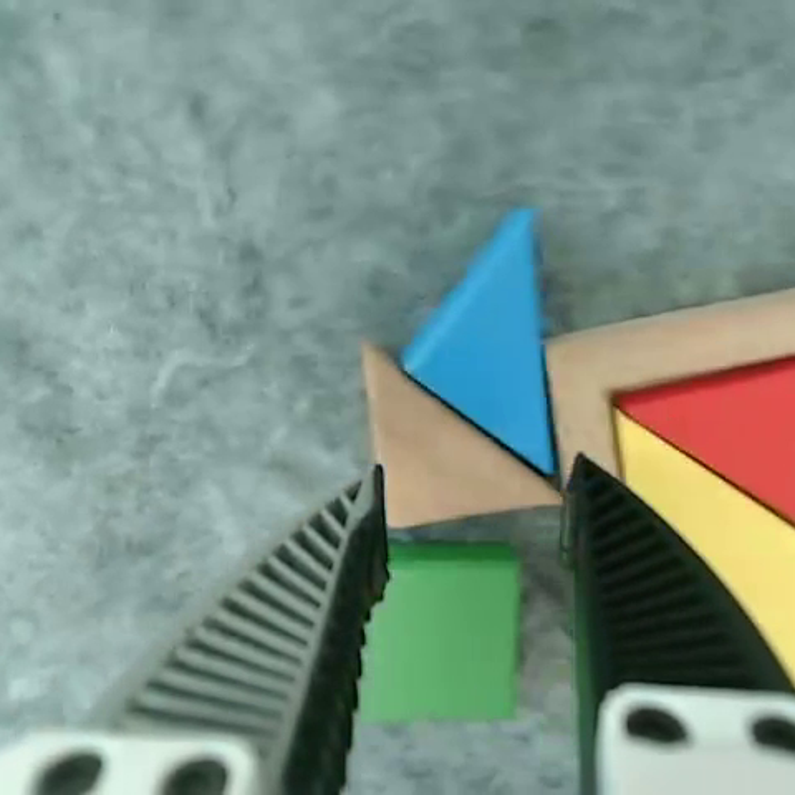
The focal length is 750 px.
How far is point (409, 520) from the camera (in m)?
0.144
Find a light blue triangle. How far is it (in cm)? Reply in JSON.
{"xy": [486, 340], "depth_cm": 13.1}
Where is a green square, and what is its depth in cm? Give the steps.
Pixel: (441, 633)
Opposite edges: (439, 719), (447, 542)
Span in pixels = √((447 - 439)² + (719 - 542)²) = 177 px
Physical span ≈ 3.7 cm
Depth = focal length · physical span / span in pixels = 750 · 3.7 / 177 = 15.7 cm
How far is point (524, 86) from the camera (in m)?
0.126
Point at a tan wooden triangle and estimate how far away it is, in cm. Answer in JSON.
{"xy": [434, 464], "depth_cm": 14.1}
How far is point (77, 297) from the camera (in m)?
0.129
